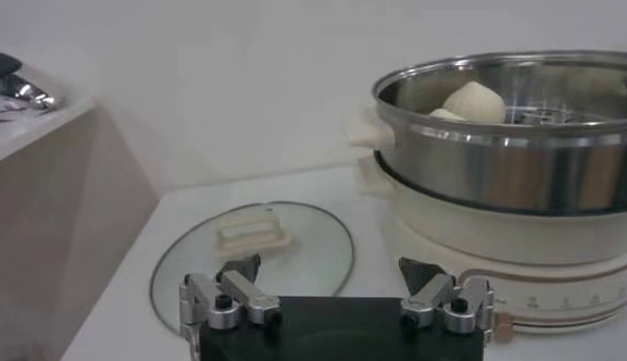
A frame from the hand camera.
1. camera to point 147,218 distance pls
792 mm from the camera.
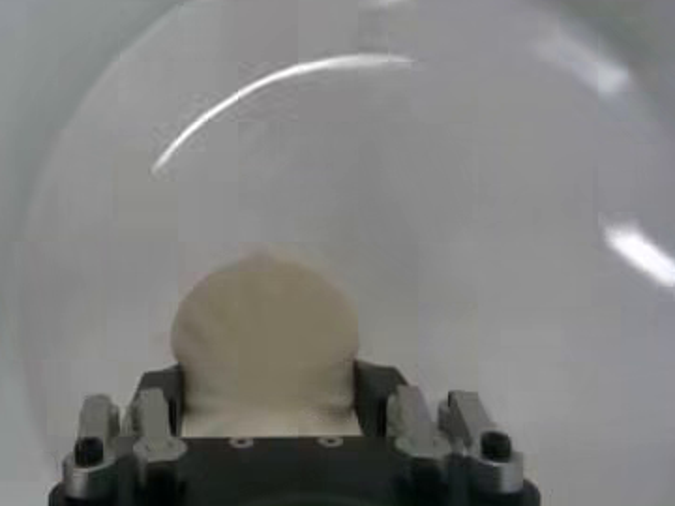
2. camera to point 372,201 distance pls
292 mm from the camera.
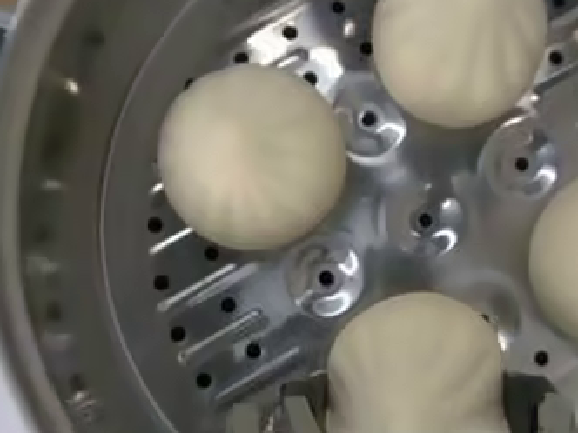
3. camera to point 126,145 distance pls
259 mm from the camera.
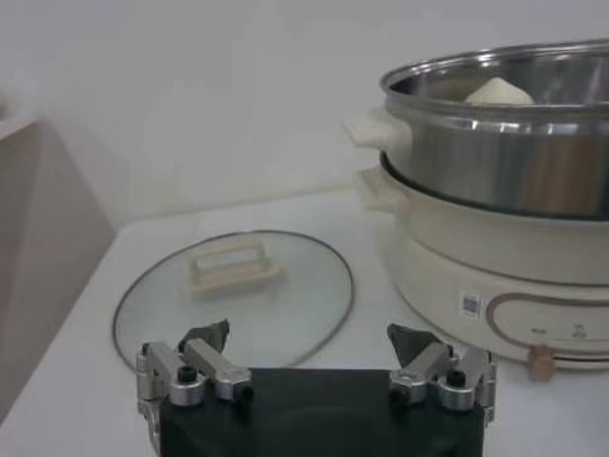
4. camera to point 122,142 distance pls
658 mm from the camera.
